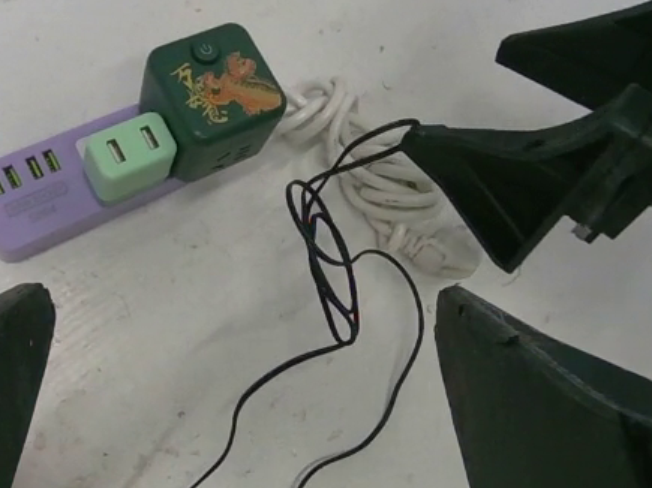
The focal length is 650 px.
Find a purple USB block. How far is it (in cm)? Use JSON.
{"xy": [35, 214], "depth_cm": 33.8}
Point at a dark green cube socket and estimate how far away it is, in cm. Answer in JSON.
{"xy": [212, 89], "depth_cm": 31.6}
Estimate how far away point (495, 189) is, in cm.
28.1
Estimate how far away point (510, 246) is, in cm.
28.3
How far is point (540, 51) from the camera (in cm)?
33.7
